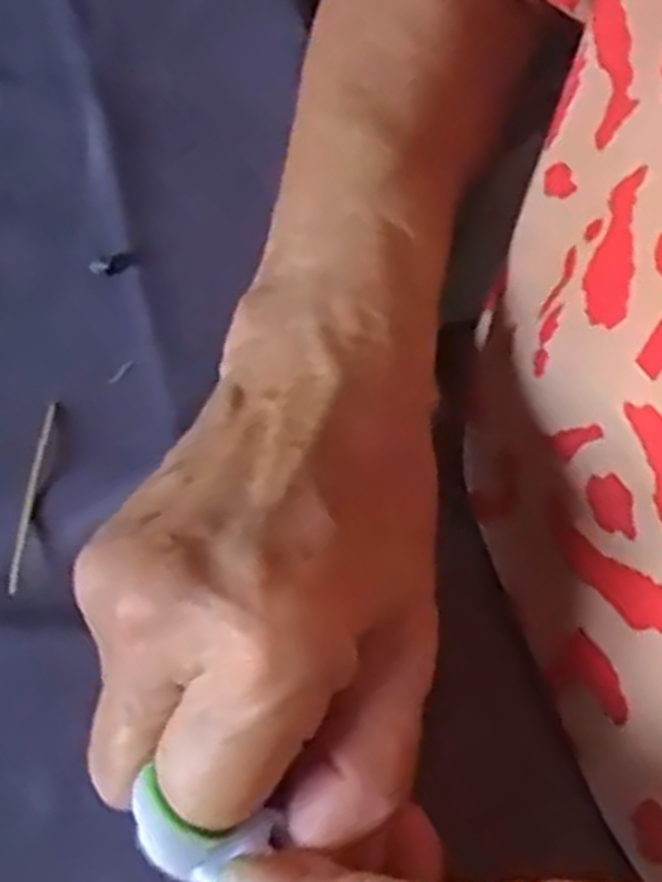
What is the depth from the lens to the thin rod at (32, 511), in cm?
28.6
